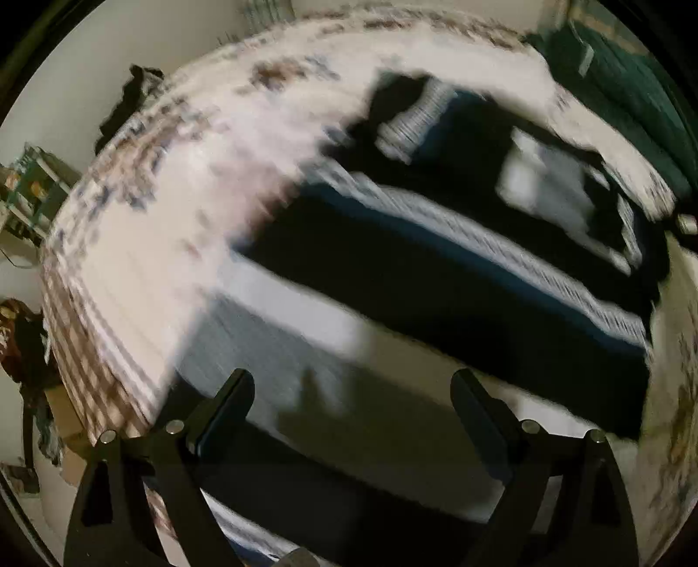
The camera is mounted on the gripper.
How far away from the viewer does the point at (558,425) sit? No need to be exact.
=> about 15 cm
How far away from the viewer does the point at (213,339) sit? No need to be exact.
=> about 19 cm
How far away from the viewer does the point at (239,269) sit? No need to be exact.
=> about 22 cm
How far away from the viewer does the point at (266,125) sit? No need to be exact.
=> about 30 cm
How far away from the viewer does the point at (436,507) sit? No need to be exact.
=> about 14 cm
